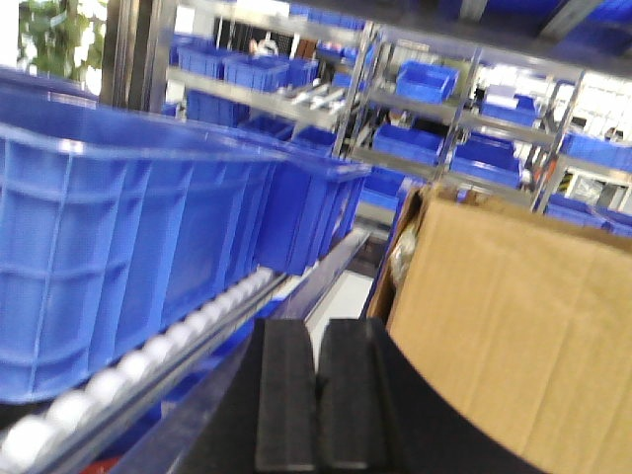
The camera depth at point (369, 272) is 111.1cm.
Of point (19, 132) and point (244, 321), the more distant from the viewpoint is point (244, 321).
The range offset of point (609, 414) beyond point (129, 454) is 5.0cm.
The camera depth at point (483, 238) is 34.1cm.
The distance between the camera and point (303, 340) comes out to 10.4cm.
Point (19, 132) and point (609, 414) sit about 39.8cm from each other.
